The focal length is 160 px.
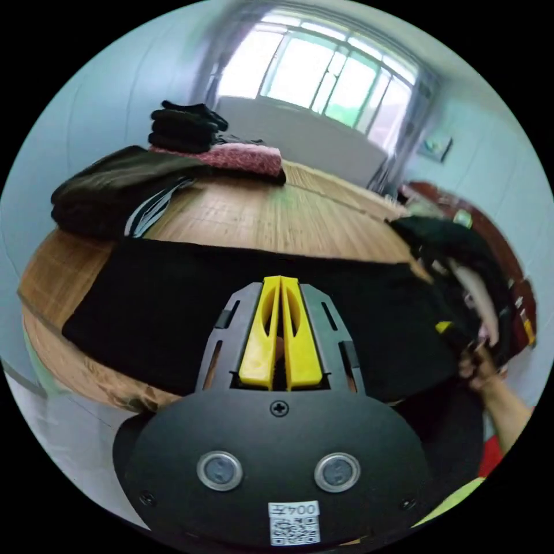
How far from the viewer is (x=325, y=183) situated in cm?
109.1

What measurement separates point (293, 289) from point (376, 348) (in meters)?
0.23

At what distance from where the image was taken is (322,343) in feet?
0.25

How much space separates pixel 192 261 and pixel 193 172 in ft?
1.27

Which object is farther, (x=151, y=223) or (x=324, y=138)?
(x=324, y=138)

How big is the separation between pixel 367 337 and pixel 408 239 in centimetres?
87.1

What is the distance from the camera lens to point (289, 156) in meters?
1.95

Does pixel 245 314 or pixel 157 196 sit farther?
pixel 157 196

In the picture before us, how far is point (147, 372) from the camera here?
0.14 m

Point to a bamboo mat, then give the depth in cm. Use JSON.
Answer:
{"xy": [277, 213], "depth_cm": 49.7}

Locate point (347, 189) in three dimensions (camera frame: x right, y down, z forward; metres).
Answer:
(0.600, -0.812, 1.220)

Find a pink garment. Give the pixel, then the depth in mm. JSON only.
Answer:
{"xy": [231, 158], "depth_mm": 571}

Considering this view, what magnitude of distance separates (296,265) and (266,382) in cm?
27.9

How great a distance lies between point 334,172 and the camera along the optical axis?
2128 mm

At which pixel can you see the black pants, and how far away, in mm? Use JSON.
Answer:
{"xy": [173, 306], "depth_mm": 207}

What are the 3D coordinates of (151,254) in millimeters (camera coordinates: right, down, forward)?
(-233, -52, 242)

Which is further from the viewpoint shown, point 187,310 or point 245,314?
point 187,310

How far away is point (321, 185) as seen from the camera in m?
0.98

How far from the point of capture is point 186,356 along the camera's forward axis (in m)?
0.17

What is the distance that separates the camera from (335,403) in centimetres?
4.7
